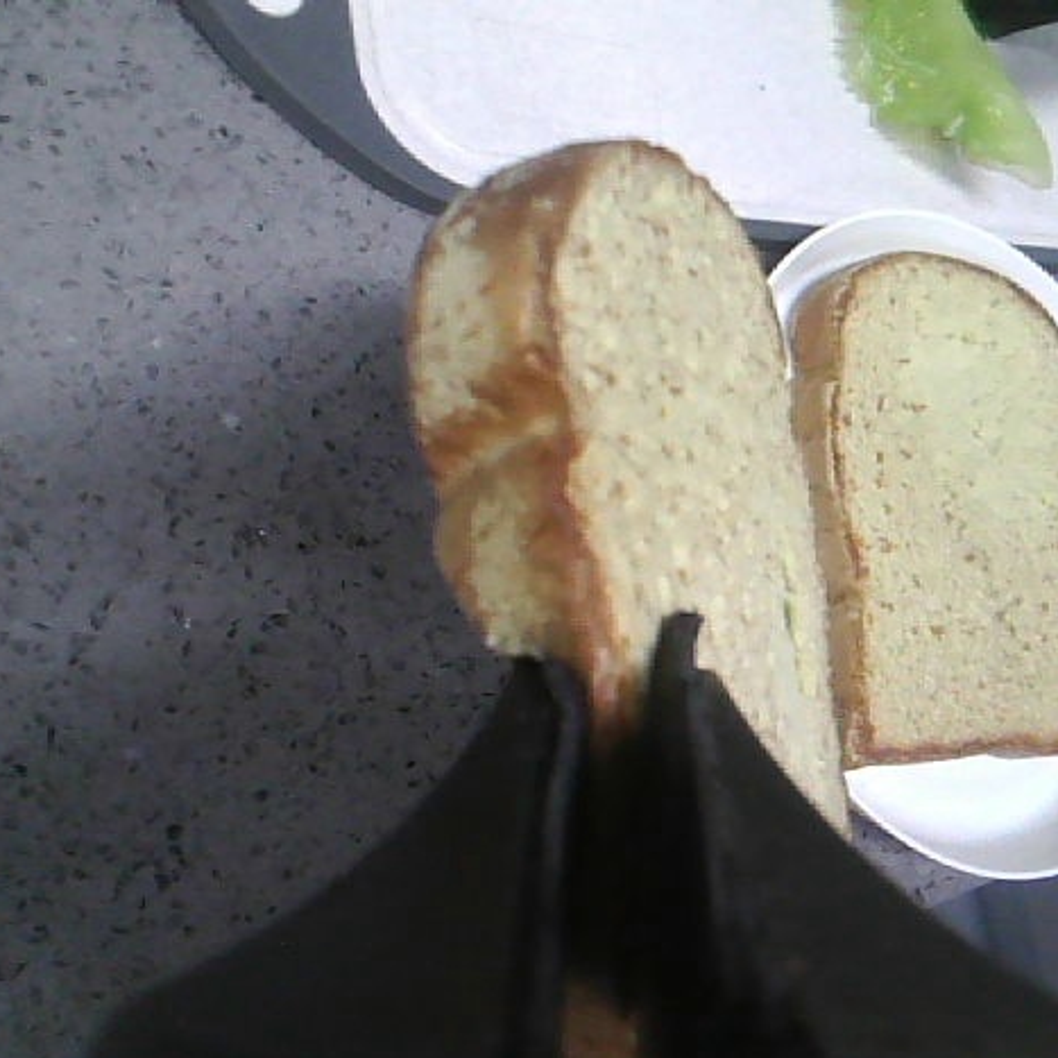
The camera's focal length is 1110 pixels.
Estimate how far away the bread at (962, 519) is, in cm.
30.5
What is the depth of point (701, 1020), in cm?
7.8
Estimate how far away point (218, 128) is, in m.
0.239
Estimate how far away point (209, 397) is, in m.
0.223
